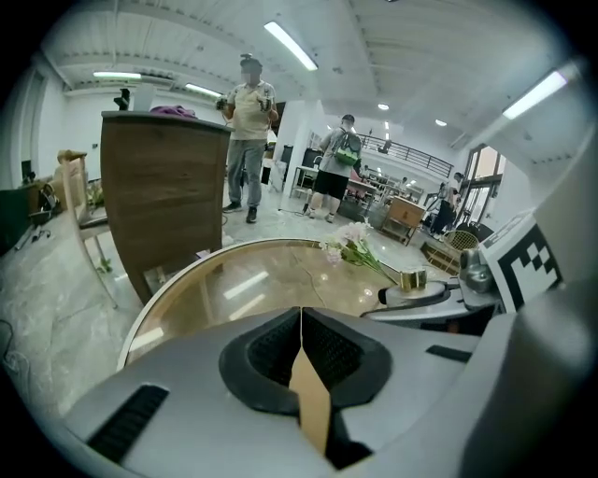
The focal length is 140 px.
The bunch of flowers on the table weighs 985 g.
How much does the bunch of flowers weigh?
The bunch of flowers weighs 985 g.
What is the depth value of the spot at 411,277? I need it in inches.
approx. 5.0 inches
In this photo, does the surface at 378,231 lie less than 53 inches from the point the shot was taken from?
nope
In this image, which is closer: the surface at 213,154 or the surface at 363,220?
the surface at 213,154
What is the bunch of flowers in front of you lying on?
A round table
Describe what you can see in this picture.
Beyond my black gripper fingers is a round table with a bunch of pale flowers on it, next to a wooden cabinet in a large bright room where several people are standing.
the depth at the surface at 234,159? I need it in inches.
approx. 52.2 inches
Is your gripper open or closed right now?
My gripper is closed, with the fingertips touching.
